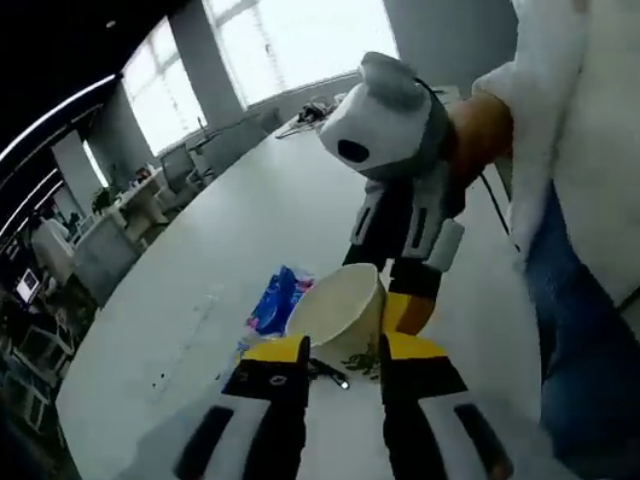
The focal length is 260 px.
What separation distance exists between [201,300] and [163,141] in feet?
12.87

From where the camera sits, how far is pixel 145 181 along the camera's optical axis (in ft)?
8.83

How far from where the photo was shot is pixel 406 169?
15.7 cm

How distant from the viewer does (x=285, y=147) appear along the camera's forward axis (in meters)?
1.14

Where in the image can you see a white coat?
(627, 177)

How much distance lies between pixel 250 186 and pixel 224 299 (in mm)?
533

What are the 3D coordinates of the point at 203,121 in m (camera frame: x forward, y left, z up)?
(2.763, 1.529, 1.473)

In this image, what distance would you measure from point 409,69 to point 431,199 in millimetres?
83

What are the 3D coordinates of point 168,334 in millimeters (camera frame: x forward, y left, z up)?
(464, 338, -212)

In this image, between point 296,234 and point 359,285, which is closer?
point 359,285

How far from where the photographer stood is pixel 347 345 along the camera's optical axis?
0.14 m

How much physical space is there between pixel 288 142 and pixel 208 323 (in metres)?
0.99

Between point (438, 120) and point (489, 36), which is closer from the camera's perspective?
point (438, 120)

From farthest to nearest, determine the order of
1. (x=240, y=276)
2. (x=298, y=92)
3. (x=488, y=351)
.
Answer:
(x=298, y=92) → (x=240, y=276) → (x=488, y=351)

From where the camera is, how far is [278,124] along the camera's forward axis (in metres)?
2.44

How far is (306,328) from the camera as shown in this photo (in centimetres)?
18.3

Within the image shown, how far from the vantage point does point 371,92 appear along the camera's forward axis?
135mm

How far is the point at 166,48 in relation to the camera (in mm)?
2162
